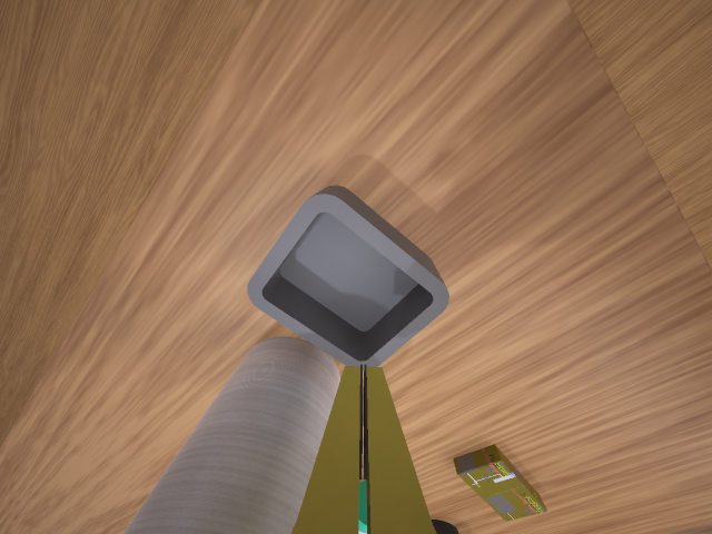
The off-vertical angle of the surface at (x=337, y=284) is 90 deg.
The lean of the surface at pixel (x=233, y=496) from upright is 0 deg.
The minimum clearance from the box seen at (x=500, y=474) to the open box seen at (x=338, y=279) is 6.1 in.
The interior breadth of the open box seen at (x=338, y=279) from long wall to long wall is 2.3 in.
